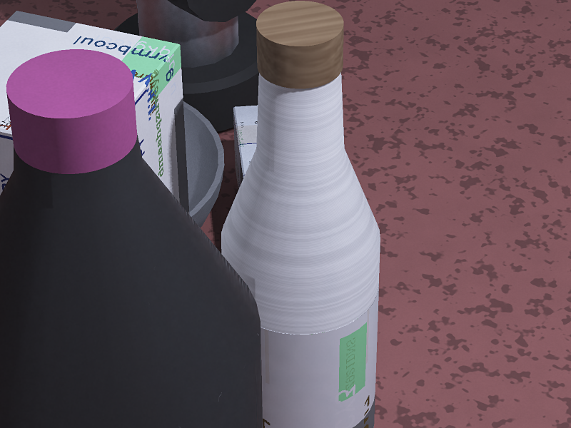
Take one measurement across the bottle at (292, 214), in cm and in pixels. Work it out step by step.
Actual span ≈ 5.3 cm
Opposite edges: (228, 214), (372, 214)
Span in the image = 372 − 228 = 144 px
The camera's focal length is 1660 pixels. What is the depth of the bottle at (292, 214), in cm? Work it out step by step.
Distance = focal length × actual span / span in the image = 1660 × 5.3 / 144 = 61.1 cm
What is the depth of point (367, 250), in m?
0.611
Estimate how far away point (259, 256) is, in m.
0.602
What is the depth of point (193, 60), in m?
0.905
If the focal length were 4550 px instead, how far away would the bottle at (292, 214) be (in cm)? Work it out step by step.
Distance = focal length × actual span / span in the image = 4550 × 5.3 / 144 = 167.5 cm
